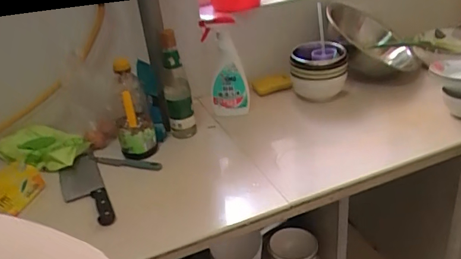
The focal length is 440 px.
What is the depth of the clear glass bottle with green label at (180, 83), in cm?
100.4
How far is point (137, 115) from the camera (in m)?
0.933
